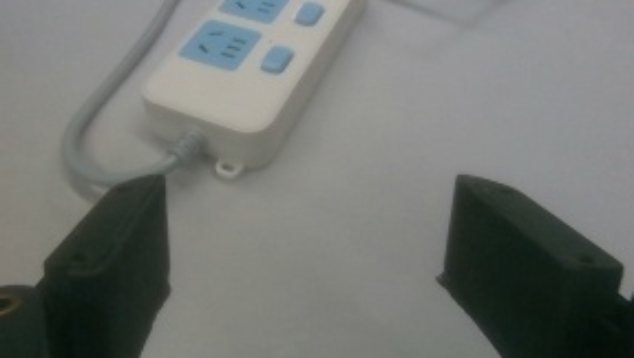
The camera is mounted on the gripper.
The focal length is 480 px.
**For this image, determine the depth of the point at x=237, y=277.**
8.1 inches

**Need the farther of the point at x=226, y=82 and the point at x=526, y=56 from the camera.**
the point at x=526, y=56

**Can you tell how far the point at x=626, y=38 is from the camera?**
12.3 inches

**What is the depth value of the point at x=467, y=120?**
10.5 inches

**Need to know if the point at x=465, y=1 is further from the camera than the point at x=418, y=96. True or false?**
true

**Give an estimate of the distance between the point at x=237, y=277 and the point at x=465, y=1.**
9.6 inches

**Any idea how far the point at x=418, y=96 is from the point at x=626, y=38?**
5.6 inches

